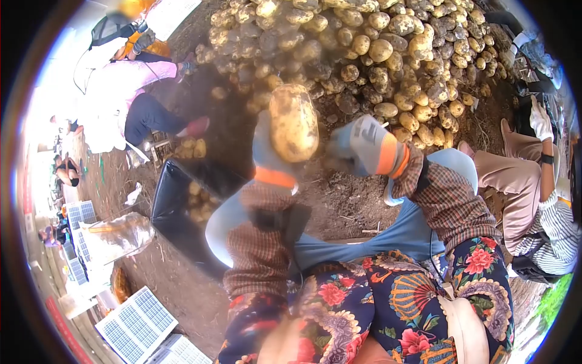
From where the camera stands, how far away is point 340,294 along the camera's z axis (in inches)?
10.21

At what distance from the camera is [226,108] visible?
2.737 feet

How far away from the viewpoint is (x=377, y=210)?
75.5cm

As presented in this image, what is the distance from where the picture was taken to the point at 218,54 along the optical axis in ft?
2.28

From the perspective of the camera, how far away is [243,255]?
29.6 centimetres

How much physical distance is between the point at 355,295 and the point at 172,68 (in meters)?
1.14

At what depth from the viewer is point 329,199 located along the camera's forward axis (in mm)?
775

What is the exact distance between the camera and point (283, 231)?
1.073ft

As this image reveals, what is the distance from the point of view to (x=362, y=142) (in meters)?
0.26

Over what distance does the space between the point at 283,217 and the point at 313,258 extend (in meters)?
0.18

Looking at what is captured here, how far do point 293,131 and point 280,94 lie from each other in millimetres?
62

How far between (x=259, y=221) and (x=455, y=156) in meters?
0.41

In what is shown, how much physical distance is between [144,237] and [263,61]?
133.4 cm

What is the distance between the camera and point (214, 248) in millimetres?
379

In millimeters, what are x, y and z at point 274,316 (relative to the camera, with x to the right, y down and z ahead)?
(-41, 196, 230)

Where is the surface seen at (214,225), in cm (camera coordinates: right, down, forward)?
(-19.4, 8.6, 37.5)

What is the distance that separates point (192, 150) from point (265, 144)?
731 millimetres

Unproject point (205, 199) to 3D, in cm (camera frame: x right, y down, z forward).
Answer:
(-45.1, 6.1, 79.6)
